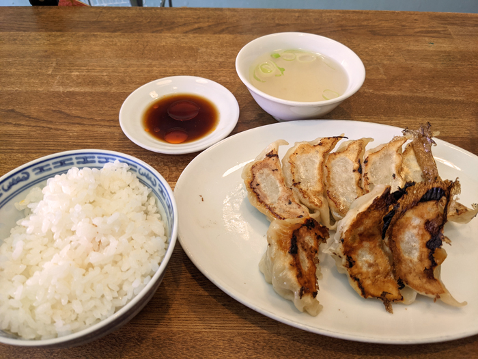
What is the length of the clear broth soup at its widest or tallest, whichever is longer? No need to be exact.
9 centimeters.

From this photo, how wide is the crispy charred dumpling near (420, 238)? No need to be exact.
4 centimeters.

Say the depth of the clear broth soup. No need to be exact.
38 centimeters.

